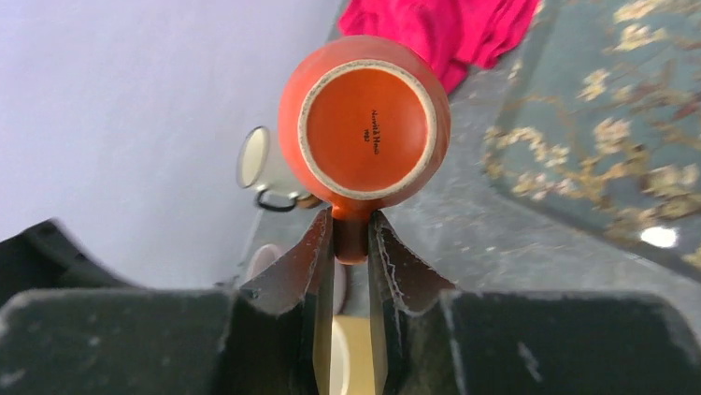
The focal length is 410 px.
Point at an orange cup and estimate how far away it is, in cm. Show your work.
Pixel: (364, 119)
Endpoints: (323, 45), (404, 200)
Apparent size = sqrt((404 - 323)^2 + (200 - 45)^2) = 175 px
Actual size: about 5.0 cm
Depth = focal length * actual size / apparent size = 410 * 5.0 / 175 = 11.7 cm
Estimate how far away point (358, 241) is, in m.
0.13
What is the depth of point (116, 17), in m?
0.60
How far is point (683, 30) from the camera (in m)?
0.27
